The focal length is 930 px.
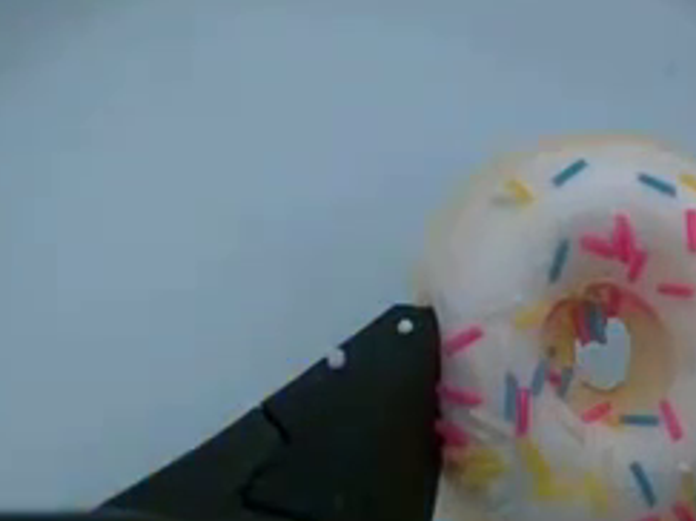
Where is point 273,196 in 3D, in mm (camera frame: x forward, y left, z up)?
(131, 10, 9)

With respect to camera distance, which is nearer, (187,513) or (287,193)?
(187,513)

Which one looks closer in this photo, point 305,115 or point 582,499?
point 582,499

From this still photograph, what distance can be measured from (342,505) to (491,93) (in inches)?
3.15

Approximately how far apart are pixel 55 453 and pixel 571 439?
70 mm

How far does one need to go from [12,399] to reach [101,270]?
1.9 cm

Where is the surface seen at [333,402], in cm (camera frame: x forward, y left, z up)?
(7.7, 0.1, -1.1)

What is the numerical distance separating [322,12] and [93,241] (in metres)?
0.044

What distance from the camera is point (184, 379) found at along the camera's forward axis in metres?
0.129

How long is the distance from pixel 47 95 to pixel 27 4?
0.041ft

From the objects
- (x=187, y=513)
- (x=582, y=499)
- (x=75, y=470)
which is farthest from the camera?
(x=75, y=470)

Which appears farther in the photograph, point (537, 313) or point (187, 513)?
point (537, 313)

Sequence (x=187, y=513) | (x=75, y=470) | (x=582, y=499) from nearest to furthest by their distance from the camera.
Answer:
(x=187, y=513)
(x=582, y=499)
(x=75, y=470)

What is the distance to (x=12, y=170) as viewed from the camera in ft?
0.440

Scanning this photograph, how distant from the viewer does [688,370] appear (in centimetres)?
8.8

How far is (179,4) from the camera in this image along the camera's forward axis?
0.433 ft

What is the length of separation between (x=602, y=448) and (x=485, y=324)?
16 mm

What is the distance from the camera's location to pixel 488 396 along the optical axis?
89mm

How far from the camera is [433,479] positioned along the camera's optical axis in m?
0.095

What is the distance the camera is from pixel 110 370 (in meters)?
0.129

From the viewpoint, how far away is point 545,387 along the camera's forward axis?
89mm

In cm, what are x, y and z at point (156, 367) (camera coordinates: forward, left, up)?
(12.9, 2.4, -1.4)

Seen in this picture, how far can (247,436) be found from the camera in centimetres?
7.2
